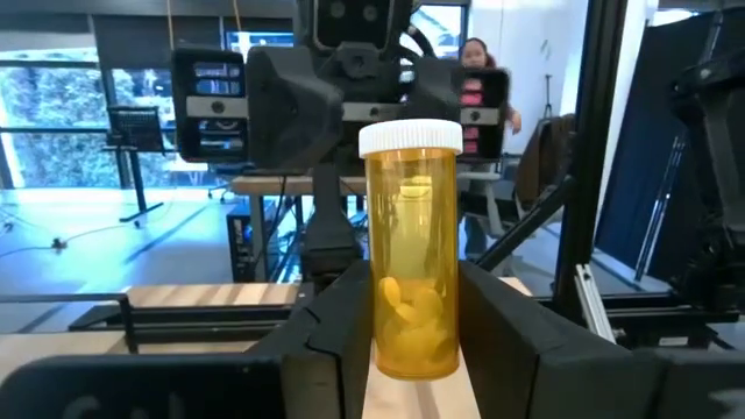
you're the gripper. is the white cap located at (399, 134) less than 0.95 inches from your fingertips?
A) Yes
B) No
B)
